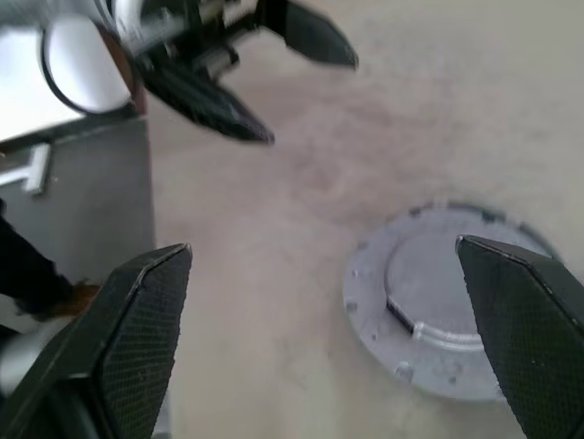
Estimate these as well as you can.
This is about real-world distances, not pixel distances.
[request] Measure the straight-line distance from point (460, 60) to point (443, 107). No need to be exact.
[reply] about 3 in
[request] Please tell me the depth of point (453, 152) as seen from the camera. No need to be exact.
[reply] about 11 in
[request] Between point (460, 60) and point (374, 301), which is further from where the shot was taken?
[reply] point (460, 60)
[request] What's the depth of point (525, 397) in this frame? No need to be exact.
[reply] about 3 in
